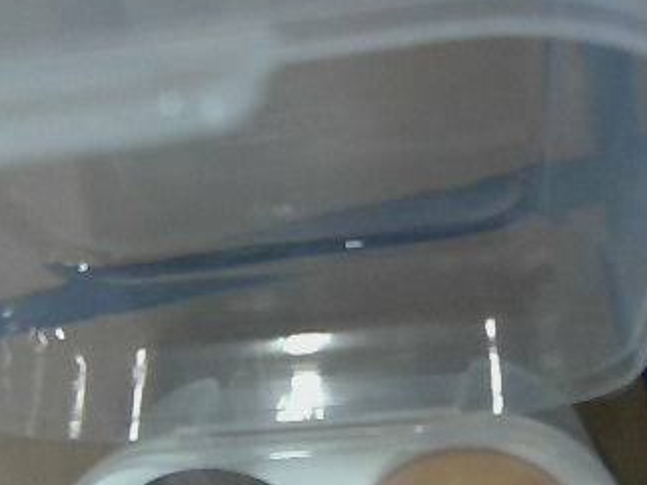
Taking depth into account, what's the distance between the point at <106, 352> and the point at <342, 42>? 0.079 metres.
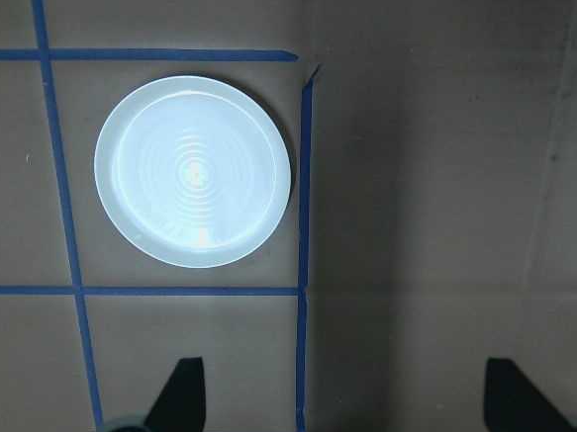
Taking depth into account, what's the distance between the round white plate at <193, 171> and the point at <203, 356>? 0.208 metres.
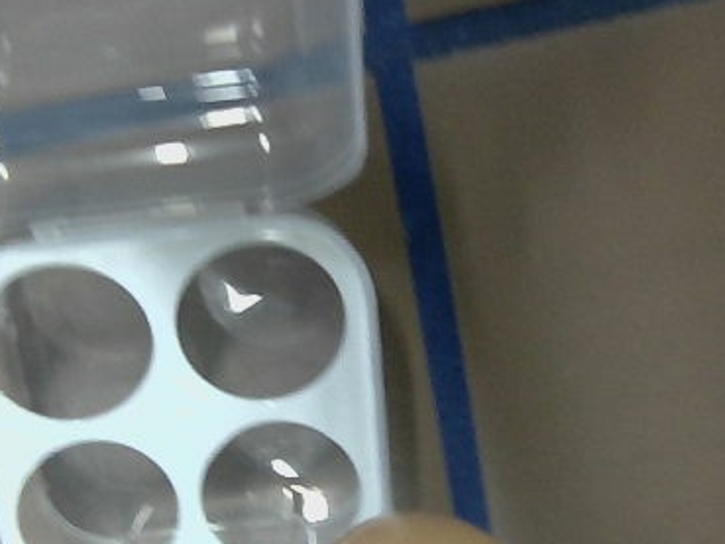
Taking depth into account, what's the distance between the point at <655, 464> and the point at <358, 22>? 0.147 metres.
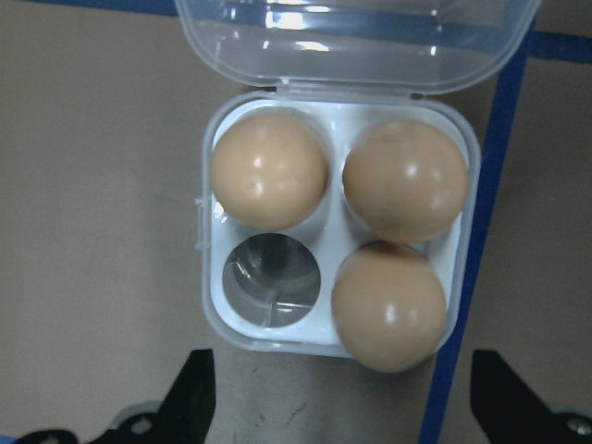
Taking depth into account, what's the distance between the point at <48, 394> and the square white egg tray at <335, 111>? 0.213 metres.
